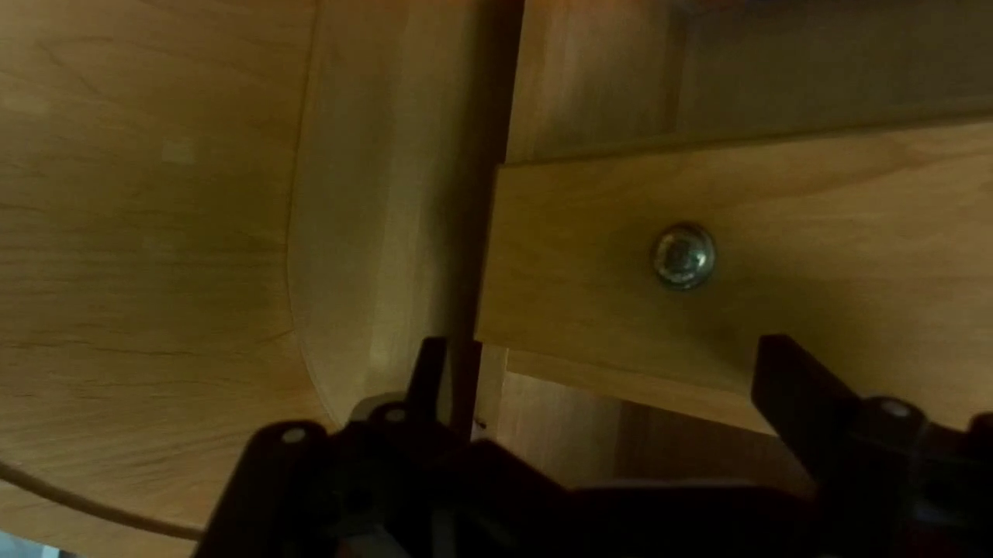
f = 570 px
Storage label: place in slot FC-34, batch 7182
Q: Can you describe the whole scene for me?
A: A dark gripper reaches in from the bottom of the view toward some light brown wooden furniture. On the right is a wooden panel with a round, shiny piece fixed to its front, and on the left is a wooden surface with a curved edge line. The lighting is dim, and there are shadowed gaps around the panel.
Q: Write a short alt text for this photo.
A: Gripper near wooden furniture
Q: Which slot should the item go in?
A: Slot FC-34
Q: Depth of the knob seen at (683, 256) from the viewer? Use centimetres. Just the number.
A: 18
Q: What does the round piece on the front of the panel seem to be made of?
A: It seems to be made of shiny metal.
